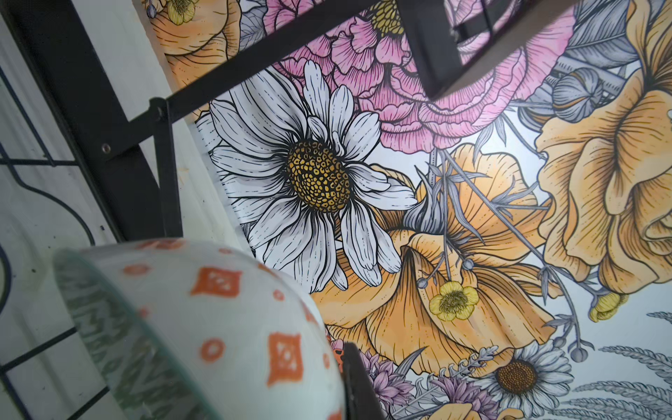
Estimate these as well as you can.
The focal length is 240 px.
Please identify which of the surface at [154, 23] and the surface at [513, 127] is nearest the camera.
The surface at [513, 127].
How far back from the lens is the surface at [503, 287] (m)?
0.320 meters.
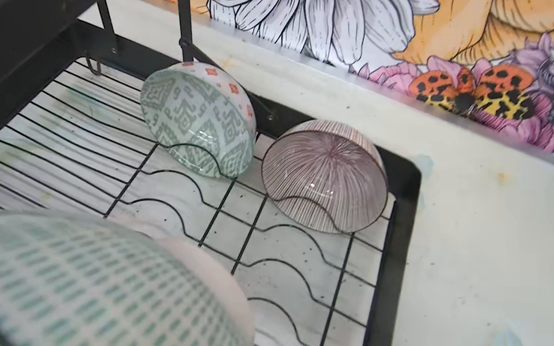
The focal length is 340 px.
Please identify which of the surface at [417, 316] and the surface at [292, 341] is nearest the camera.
The surface at [292, 341].
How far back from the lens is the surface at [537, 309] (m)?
0.350 meters.
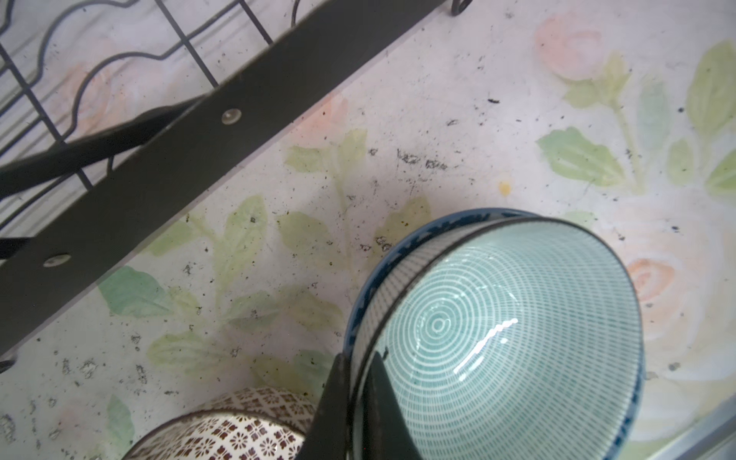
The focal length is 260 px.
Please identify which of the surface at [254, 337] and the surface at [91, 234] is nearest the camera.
The surface at [91, 234].
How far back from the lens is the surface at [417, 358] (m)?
0.126 meters.
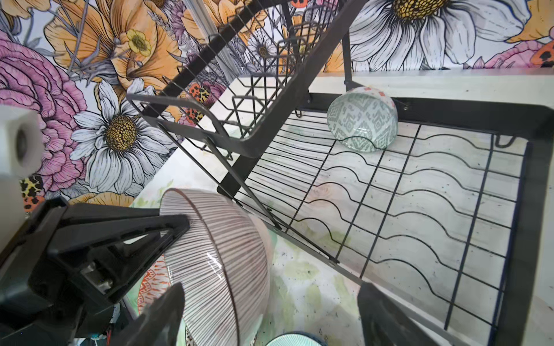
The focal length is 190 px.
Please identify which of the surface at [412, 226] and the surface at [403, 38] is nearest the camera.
The surface at [412, 226].
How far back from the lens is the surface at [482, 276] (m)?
0.215 meters.
